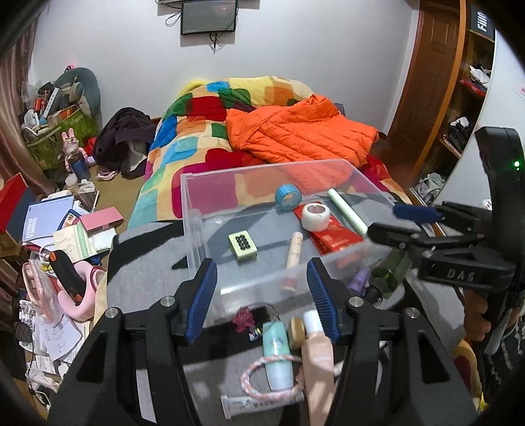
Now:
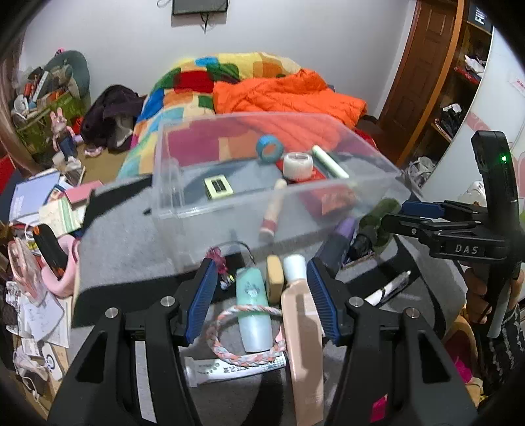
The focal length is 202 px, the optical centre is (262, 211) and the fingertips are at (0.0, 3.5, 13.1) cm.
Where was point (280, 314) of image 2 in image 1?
[300, 361]
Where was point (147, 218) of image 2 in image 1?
[176, 273]
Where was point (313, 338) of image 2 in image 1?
[326, 378]
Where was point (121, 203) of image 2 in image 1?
[146, 252]
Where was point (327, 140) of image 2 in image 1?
[342, 181]
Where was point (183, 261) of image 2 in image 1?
[214, 316]
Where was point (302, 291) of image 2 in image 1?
[319, 341]
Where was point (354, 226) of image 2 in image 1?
[366, 277]
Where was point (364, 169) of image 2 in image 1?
[377, 215]
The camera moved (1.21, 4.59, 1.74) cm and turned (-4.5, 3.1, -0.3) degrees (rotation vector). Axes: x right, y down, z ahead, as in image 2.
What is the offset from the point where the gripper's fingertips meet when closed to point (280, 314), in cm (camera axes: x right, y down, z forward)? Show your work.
In image 1: (300, 361)
Lens distortion: too large to triangulate
Estimated depth ≈ 13.7 cm
Right of the camera ≈ 1.3 cm
Down from the camera ≈ 7.7 cm
From the fingertips = (right, down, depth) − fingertips = (1.3, 7.7, 13.7) − (0.0, 3.5, 13.1) = (1.3, 4.2, 0.6) cm
Between the fingers? no
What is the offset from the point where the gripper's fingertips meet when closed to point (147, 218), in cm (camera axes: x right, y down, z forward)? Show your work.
In image 1: (176, 273)
Lens distortion: too large to triangulate
Estimated depth ≈ 18.7 cm
Right of the camera ≈ -12.1 cm
Down from the camera ≈ 0.7 cm
From the fingertips = (right, down, depth) − fingertips = (-12.1, 0.7, 18.7) − (0.0, 3.5, 13.1) = (-12.1, -2.8, 5.6) cm
Between the fingers? no
